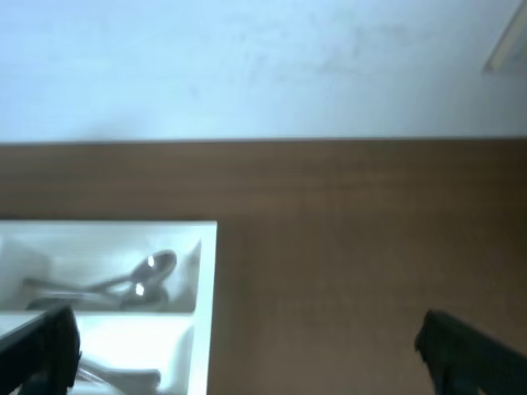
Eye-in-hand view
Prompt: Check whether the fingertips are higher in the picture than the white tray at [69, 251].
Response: no

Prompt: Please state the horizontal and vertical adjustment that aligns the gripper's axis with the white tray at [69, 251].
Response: left by 9.2 inches and down by 7.3 inches

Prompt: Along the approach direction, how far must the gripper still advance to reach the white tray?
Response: 12.5 inches

